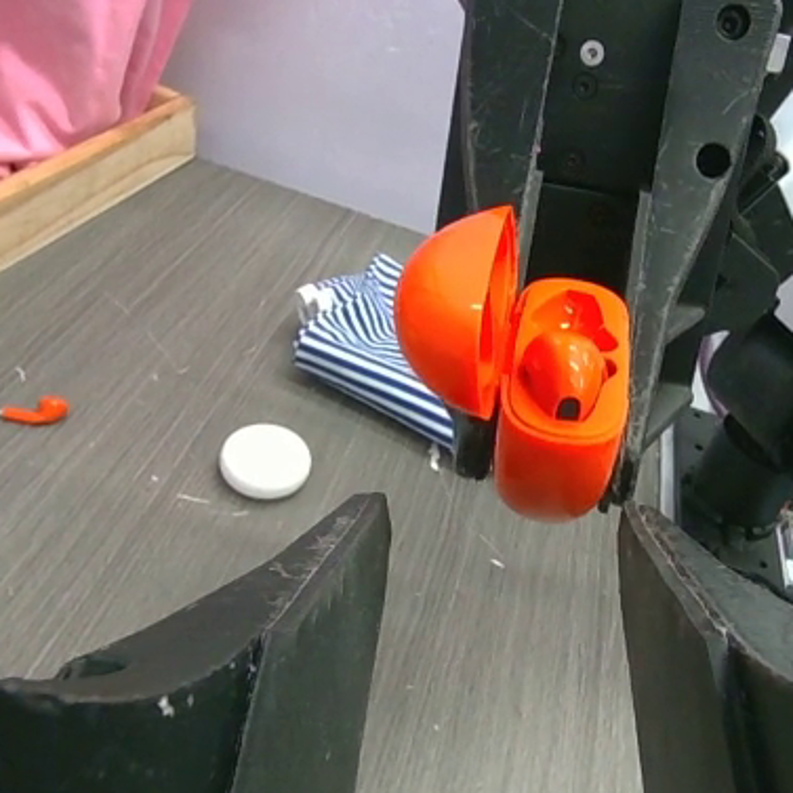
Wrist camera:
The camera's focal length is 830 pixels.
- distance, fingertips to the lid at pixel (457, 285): 46 mm
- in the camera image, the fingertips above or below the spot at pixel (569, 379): below
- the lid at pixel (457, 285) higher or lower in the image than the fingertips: higher
